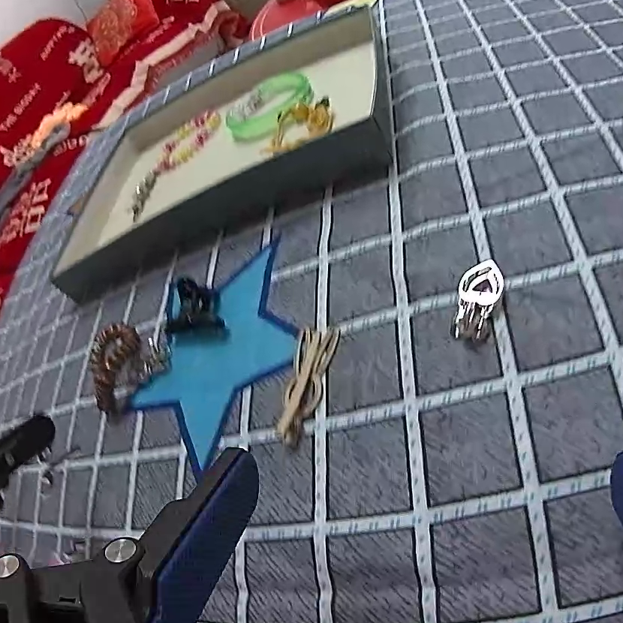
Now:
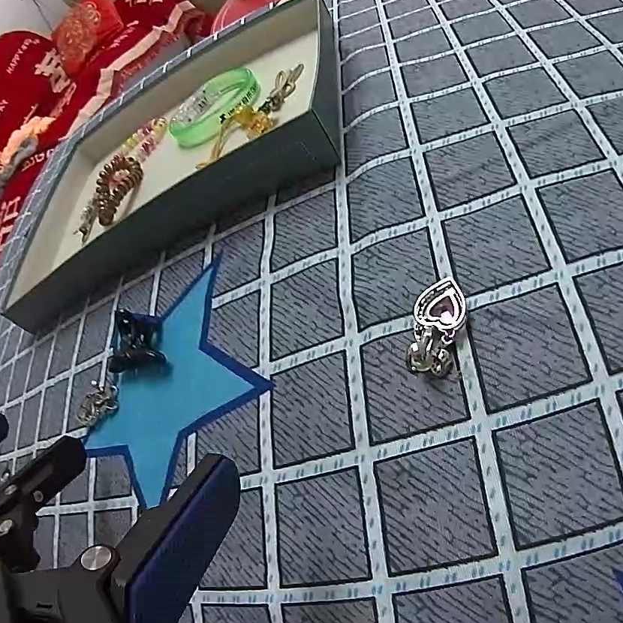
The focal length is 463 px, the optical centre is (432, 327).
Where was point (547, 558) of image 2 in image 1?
[565, 492]
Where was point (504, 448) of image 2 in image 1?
[531, 400]
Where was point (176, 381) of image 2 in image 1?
[233, 343]
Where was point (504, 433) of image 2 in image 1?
[532, 389]
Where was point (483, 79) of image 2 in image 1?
[520, 100]
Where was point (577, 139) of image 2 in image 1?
[599, 155]
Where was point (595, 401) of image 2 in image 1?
[607, 366]
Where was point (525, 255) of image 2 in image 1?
[552, 248]
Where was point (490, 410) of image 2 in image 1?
[520, 369]
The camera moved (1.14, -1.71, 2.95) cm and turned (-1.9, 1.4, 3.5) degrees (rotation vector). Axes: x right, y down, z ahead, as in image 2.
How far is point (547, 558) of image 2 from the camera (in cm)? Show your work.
In image 1: (565, 492)
Lens distortion: too large to triangulate
Depth by eye ≈ 11.4 cm
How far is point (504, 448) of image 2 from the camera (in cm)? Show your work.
In image 1: (531, 400)
Lens distortion: small
Corrected for the turn = (531, 400) rotated by (1.9, -1.4, -3.5) degrees = (523, 378)
Disparity in y = 378 - 448 = -70 px
Pixels from centre = 378 - 327 = 51 px
Depth = (focal length × move down - pixels from centre × move ahead) / disparity = (463 × (-1.71) - 51 × 2.95) / (-70) = (-791.73 - 150.45) / (-70) = -942.18 / (-70) = 13.5 cm
